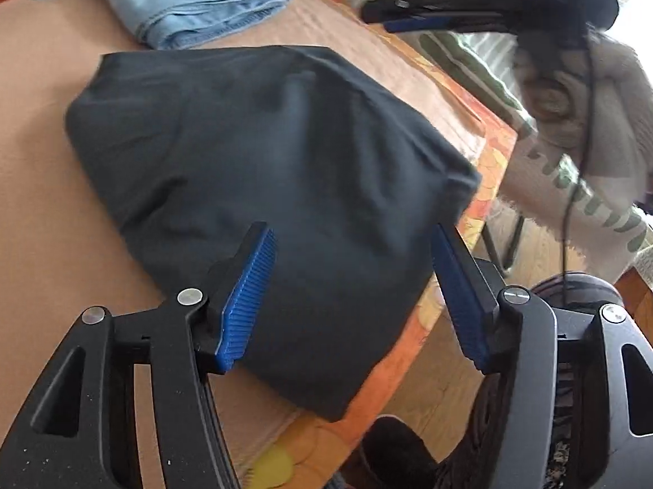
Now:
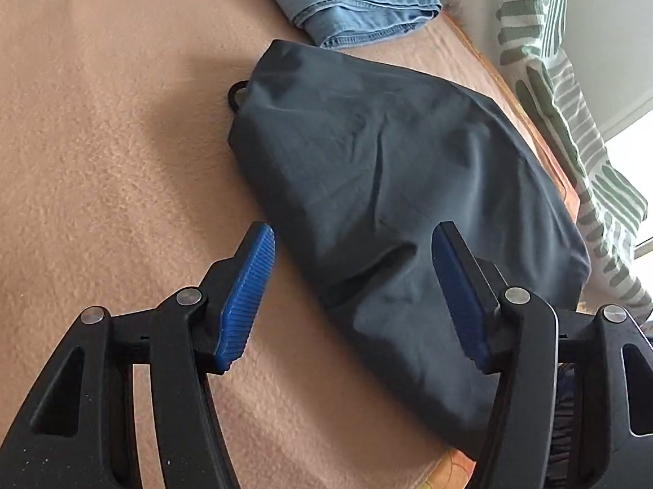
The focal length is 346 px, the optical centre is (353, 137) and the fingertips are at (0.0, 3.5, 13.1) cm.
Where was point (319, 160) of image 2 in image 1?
[123, 130]
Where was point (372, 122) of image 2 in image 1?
[178, 94]
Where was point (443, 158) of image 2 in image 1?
[252, 108]
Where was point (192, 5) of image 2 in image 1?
[59, 50]
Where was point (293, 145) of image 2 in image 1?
[104, 127]
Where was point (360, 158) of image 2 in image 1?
[161, 125]
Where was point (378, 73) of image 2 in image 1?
[204, 57]
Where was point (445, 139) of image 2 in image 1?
[257, 92]
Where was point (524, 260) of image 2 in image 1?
[365, 191]
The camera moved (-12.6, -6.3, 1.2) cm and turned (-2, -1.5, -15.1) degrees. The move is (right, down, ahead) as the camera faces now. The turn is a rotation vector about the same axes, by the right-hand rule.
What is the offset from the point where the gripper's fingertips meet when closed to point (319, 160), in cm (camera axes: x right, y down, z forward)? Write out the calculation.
In image 1: (123, 130)
Lens distortion: too large to triangulate
Estimated depth: about 18.8 cm
Right of the camera = (x - centre x) * depth / focal length = (319 - 353) * 18.8 / 346 = -1.8 cm
Down from the camera = (y - centre y) * depth / focal length = (160 - 137) * 18.8 / 346 = 1.2 cm
From the fingertips = (right, down, depth) - fingertips = (-1.8, 1.2, 18.8) - (0.0, 3.5, 13.1) = (-1.8, -2.3, 5.7) cm
Is that point where the fingertips would close? no
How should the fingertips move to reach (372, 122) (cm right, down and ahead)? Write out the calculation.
In image 1: (178, 94)
Lens distortion: too large to triangulate
Estimated depth: about 23.1 cm
Right of the camera = (x - centre x) * depth / focal length = (372 - 353) * 23.1 / 346 = 1.3 cm
Down from the camera = (y - centre y) * depth / focal length = (122 - 137) * 23.1 / 346 = -1.0 cm
From the fingertips = (right, down, depth) - fingertips = (1.3, -1.0, 23.1) - (0.0, 3.5, 13.1) = (1.3, -4.5, 10.0) cm
Is that point where the fingertips would close? no
